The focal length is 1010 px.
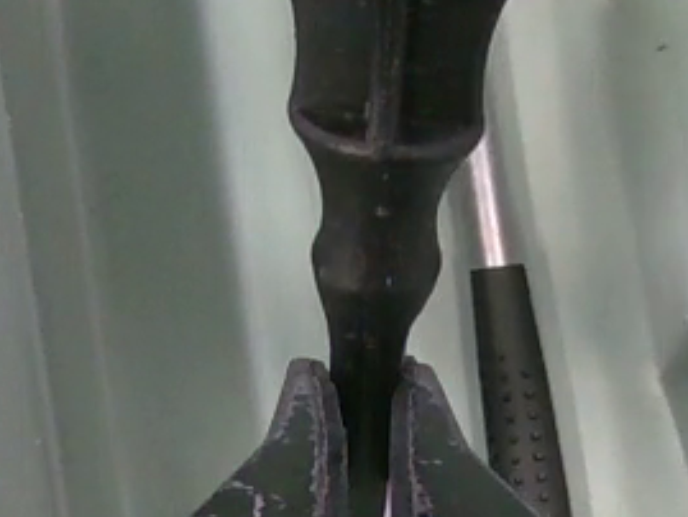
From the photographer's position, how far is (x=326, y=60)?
0.322 feet

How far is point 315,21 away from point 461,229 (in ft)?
0.58

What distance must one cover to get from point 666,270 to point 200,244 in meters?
0.13

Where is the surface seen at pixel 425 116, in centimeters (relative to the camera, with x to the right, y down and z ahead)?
(0.8, -1.4, 10.1)

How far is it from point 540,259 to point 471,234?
19mm

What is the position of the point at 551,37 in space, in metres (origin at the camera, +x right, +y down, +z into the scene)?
(0.054, -0.058, 0.259)

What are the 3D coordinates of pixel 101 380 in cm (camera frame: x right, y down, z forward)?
(-6.9, 3.5, 28.9)

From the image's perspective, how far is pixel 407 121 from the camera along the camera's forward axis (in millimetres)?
101

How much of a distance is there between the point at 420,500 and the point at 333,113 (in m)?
0.04

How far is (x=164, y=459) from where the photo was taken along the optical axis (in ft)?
0.95

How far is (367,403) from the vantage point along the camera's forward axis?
12.3 centimetres

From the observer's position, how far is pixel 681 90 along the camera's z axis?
251mm

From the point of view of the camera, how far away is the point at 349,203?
107mm

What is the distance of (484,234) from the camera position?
0.854 ft

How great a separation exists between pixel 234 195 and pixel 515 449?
0.338ft

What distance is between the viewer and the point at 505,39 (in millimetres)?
262

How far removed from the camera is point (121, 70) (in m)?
0.29
